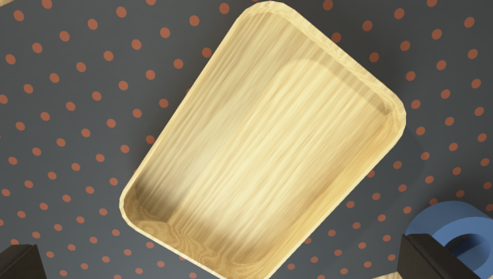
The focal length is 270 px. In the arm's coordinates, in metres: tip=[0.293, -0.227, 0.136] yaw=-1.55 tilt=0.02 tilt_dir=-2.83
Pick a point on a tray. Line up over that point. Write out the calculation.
Tray: pixel (261, 147)
Where the gripper would land: (233, 149)
Gap right in the image: about 0.017 m
Gap up in the image: about 0.001 m
Image right, in the arm's axes = (cos(yaw), sin(yaw)) = (cos(-1.55), sin(-1.55)) = (0.021, -1.000)
Image up, in the arm's axes = (-sin(yaw), cos(yaw)) = (1.000, 0.021)
Move = gap right * image right + gap up * image up = 0.017 * (0.021, -1.000) + 0.001 * (1.000, 0.021) = (0.001, -0.017) m
Target = tip + move = (0.293, -0.227) + (0.001, -0.017) = (0.294, -0.244) m
Distance to move = sqrt(0.001^2 + (-0.017)^2) = 0.017 m
Lined up before the move (within 0.02 m)? 0.017 < 0.02, so yes
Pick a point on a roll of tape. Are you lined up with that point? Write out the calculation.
Roll of tape: pixel (455, 224)
Where the gripper would land: (233, 149)
Gap right in the image: about 0.135 m
Gap up in the image: about -0.049 m
Image right, in the arm's axes = (cos(yaw), sin(yaw)) = (cos(-1.55), sin(-1.55)) = (0.021, -1.000)
Image up, in the arm's axes = (-sin(yaw), cos(yaw)) = (1.000, 0.021)
Move = gap right * image right + gap up * image up = 0.135 * (0.021, -1.000) + (-0.049) * (1.000, 0.021) = (-0.046, -0.136) m
Target = tip + move = (0.293, -0.227) + (-0.046, -0.136) = (0.247, -0.363) m
Distance to move = sqrt((-0.046)^2 + (-0.136)^2) = 0.144 m
Lined up (within 0.02 m)? 0.144 >= 0.02, so no
